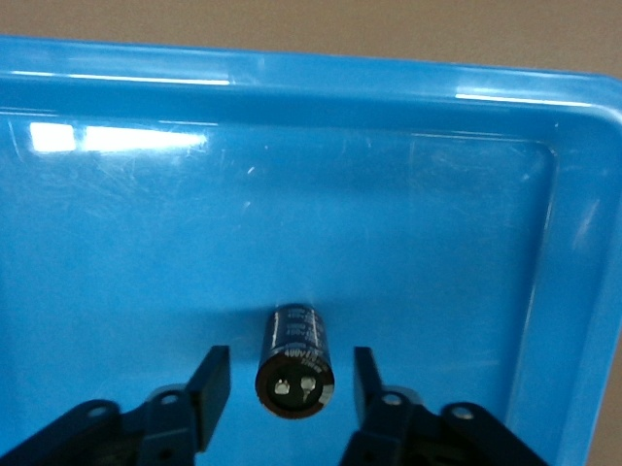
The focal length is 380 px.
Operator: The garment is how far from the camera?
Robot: not found
